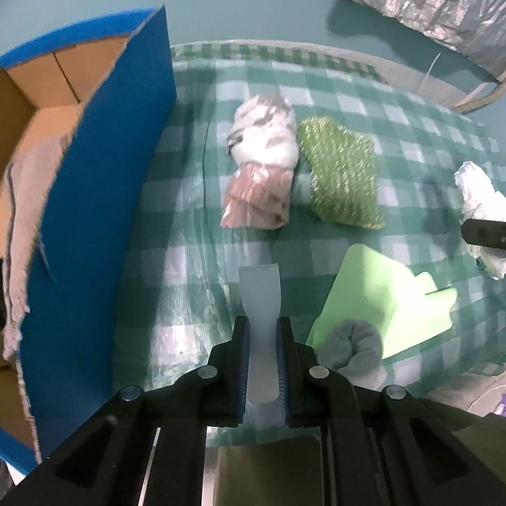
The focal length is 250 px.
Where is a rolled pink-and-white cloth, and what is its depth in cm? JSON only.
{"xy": [265, 162], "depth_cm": 16.8}
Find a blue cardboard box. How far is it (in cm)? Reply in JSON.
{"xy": [105, 186], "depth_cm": 12.3}
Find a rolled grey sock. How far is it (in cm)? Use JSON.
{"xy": [356, 346], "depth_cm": 15.6}
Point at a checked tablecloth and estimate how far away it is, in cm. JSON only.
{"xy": [188, 269], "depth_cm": 18.5}
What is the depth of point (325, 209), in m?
0.196
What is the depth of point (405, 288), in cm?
20.3
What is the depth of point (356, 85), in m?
0.252
